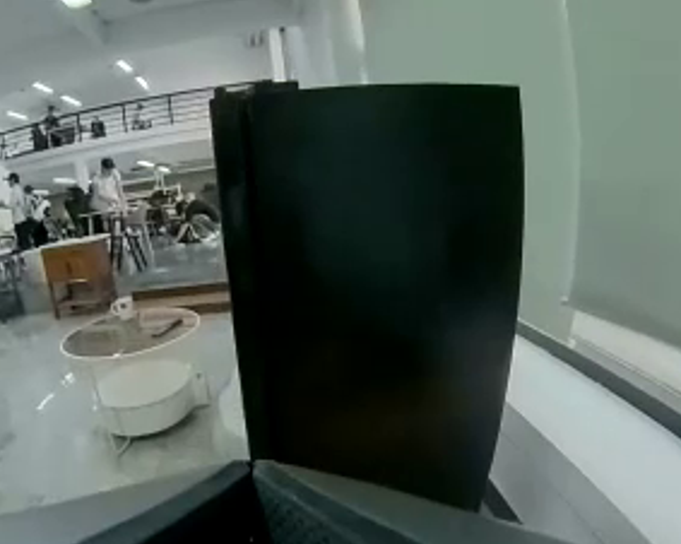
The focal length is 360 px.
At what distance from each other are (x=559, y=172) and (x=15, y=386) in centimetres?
273.4

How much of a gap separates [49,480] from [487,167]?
1615mm

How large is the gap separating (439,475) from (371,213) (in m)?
0.42

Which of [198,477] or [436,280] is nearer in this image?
[198,477]

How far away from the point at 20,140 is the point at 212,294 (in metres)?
4.13

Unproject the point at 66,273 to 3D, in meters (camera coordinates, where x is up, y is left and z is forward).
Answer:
(0.019, 2.611, 2.880)

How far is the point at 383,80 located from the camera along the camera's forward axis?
2047 mm

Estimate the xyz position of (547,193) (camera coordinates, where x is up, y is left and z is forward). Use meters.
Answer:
(0.207, -0.552, 0.941)

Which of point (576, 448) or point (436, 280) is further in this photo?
point (576, 448)

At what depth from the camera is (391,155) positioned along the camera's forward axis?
428 mm

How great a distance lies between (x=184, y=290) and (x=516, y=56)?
3.07 meters

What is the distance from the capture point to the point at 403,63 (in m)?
1.74

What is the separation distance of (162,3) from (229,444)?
3.61 metres

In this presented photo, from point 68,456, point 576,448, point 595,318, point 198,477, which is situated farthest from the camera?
point 68,456

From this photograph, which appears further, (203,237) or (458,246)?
(203,237)

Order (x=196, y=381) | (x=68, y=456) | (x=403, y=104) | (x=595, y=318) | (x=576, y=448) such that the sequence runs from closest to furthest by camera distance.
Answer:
(x=403, y=104)
(x=576, y=448)
(x=595, y=318)
(x=68, y=456)
(x=196, y=381)

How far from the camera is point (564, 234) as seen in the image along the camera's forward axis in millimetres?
893

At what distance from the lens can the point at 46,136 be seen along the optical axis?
3.95 m

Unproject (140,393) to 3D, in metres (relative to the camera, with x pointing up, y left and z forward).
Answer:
(-0.504, 0.807, 1.299)

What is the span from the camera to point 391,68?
1.91 meters

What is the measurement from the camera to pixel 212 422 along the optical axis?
1427 millimetres

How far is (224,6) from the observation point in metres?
2.93

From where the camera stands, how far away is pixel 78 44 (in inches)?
105.79
